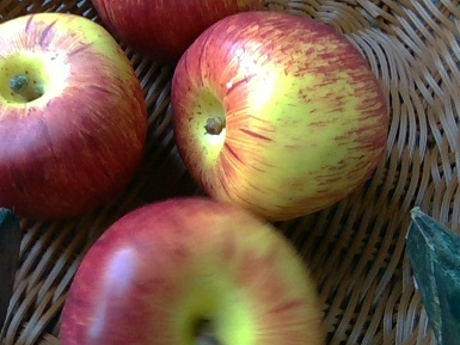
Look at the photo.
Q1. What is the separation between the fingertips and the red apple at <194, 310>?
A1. 2.4 centimetres

